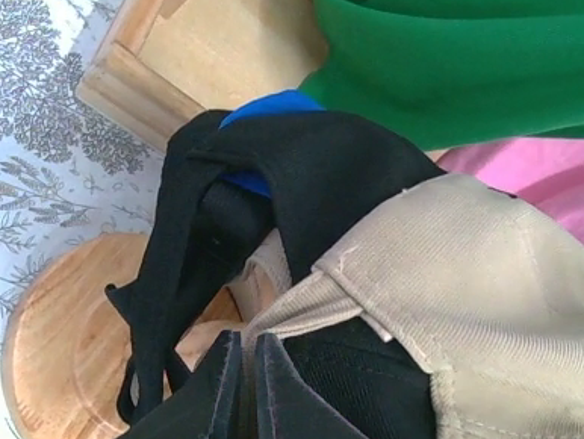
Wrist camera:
**Question:** I need to know which of the spot at (540, 245) and the spot at (463, 124) is farther from the camera.
**Answer:** The spot at (463, 124).

**Question:** Which sits further from the lens, the spot at (401, 326) or the spot at (179, 202)?
**Answer:** The spot at (179, 202).

**Question:** How far does the spot at (463, 124) sit from the spot at (179, 202)? Measure in centimeters. No need to be exact.
**Answer:** 28 cm.

**Question:** What distance is the spot at (403, 265) from the camera at? Measure in centimeters. No need to be exact.
**Answer:** 17 cm.

**Question:** What's the straight distance from the spot at (540, 245) over to the spot at (335, 256)? Measure in centimeters. No need to be exact.
**Answer:** 7 cm.

